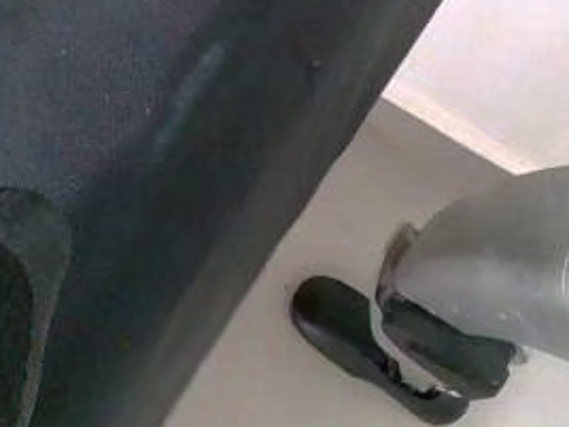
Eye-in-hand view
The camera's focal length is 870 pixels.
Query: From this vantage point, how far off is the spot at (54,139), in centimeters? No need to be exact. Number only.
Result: 15
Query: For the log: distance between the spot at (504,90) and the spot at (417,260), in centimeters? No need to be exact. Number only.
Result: 28
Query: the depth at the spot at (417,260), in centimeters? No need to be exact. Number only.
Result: 58
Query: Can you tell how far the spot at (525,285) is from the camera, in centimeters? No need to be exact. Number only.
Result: 46
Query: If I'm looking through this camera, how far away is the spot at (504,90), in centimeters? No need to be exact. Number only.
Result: 79
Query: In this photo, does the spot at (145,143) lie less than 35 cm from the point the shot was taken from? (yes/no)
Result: Yes
